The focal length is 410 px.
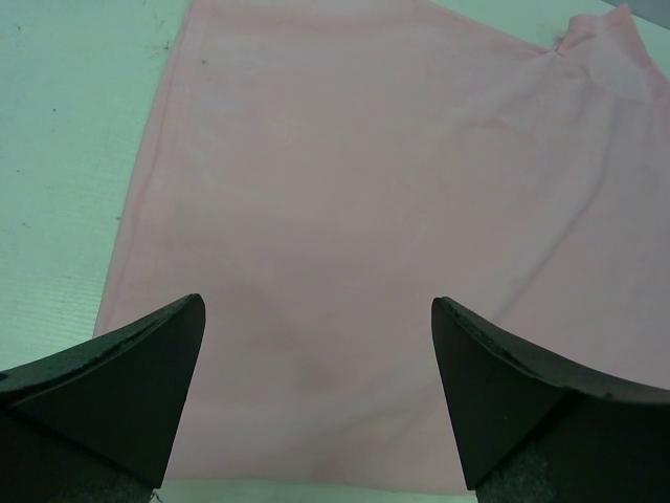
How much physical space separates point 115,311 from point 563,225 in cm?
37.2

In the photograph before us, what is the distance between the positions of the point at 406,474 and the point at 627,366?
0.746 ft

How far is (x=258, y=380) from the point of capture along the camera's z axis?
0.259 meters

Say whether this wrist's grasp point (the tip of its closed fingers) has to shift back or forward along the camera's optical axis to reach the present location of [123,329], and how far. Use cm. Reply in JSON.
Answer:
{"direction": "back", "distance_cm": 4.2}

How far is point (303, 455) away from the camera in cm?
25.3

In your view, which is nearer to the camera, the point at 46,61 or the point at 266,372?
the point at 266,372

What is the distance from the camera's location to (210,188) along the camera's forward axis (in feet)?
0.947

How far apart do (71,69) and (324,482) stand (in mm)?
326

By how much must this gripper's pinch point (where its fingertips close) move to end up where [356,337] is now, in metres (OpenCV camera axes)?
(0.021, 0.040, 0.137)

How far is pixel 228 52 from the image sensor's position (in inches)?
12.93

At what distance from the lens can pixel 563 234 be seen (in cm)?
37.4

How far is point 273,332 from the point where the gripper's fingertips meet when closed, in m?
0.130

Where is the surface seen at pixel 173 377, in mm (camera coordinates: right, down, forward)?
(-47, 36, 121)

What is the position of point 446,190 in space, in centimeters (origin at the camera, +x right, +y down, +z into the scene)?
(9.7, -5.6, 35.0)

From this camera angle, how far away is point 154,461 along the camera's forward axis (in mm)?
108

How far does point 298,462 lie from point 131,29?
331 millimetres

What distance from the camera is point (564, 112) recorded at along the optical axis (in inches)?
16.84

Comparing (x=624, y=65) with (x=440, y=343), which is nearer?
(x=440, y=343)

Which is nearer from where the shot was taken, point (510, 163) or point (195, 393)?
point (195, 393)

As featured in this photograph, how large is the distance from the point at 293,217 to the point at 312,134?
0.075m

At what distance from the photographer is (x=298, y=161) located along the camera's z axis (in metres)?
0.317

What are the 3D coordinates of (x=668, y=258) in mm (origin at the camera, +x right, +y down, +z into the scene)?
(338, 2, 409)

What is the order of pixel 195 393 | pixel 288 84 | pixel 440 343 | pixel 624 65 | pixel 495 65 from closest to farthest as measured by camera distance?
pixel 440 343 < pixel 195 393 < pixel 288 84 < pixel 495 65 < pixel 624 65

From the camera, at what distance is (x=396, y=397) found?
28.1 centimetres

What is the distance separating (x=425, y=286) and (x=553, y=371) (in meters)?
0.236

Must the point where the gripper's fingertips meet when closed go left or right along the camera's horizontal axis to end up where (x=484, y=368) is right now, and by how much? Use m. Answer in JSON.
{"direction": "right", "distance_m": 0.041}

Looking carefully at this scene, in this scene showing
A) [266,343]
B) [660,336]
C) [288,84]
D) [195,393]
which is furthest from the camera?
[660,336]
